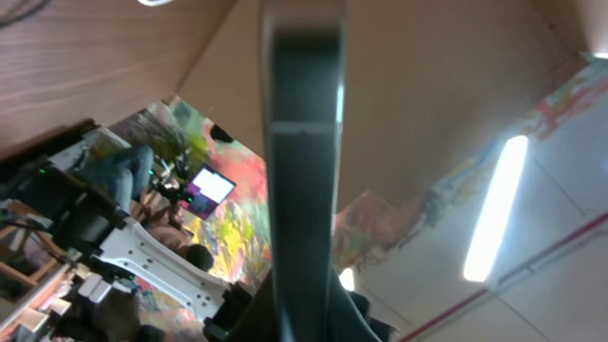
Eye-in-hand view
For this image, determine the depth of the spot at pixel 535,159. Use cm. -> 225.5
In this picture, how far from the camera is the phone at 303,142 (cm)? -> 4.8
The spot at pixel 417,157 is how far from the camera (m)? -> 0.931
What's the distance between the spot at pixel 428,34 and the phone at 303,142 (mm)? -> 859
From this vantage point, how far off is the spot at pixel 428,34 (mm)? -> 771
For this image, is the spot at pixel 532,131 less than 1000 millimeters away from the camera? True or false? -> False.
